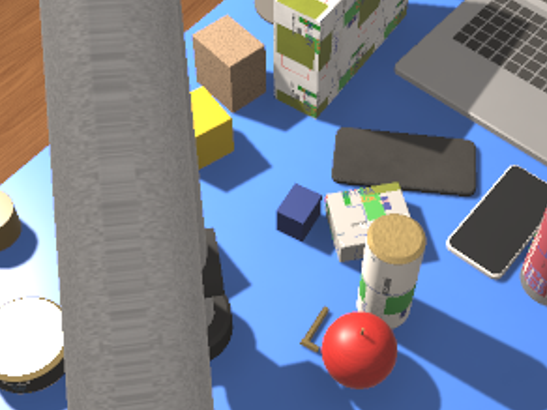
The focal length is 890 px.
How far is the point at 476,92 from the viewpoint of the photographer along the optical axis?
41.02 inches

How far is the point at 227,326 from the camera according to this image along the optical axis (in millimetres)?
852

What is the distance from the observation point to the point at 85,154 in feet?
0.932

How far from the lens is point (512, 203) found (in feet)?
3.137

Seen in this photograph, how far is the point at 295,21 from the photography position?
0.929 metres

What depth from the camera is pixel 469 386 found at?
0.848 m

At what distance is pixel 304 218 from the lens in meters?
0.915

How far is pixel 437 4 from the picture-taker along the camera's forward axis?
45.07 inches

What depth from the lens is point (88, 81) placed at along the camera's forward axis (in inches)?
11.22

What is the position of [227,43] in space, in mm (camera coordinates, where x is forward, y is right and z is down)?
(994, -50, -180)
